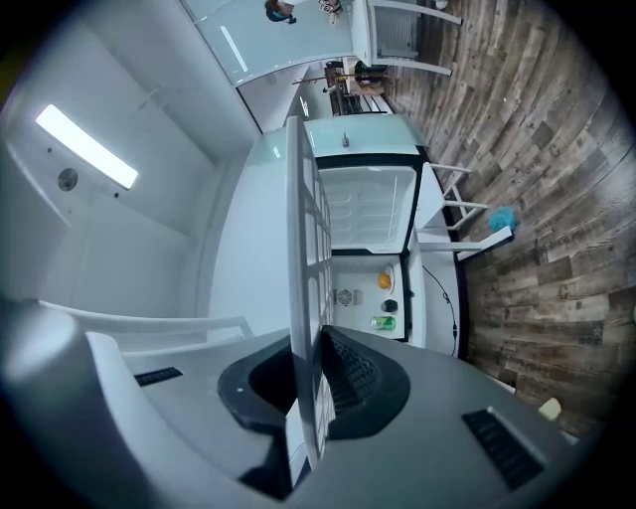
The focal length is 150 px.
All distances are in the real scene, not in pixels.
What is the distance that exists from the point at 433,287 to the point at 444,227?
1.853 feet

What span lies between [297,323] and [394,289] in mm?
733

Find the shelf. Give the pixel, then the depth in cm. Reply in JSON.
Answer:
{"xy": [303, 279], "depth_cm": 7.5}

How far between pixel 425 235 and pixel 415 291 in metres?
0.834

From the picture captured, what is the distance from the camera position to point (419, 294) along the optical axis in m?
0.531

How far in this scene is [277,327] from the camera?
1.140 metres

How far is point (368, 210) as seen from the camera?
1.755 feet

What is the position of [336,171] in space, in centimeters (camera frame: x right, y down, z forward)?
(6.1, -26.9, 45.7)

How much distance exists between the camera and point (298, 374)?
7.0 centimetres

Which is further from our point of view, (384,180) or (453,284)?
(453,284)

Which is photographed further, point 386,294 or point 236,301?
point 236,301

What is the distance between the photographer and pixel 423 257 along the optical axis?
1.094 m

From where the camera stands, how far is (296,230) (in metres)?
0.075

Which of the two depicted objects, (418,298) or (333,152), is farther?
(333,152)

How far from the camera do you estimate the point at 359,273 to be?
0.864m

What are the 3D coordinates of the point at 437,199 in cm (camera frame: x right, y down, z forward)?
(80.0, -35.9, 81.5)

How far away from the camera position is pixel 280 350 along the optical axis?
0.067 meters

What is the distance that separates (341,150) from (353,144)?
0.636ft
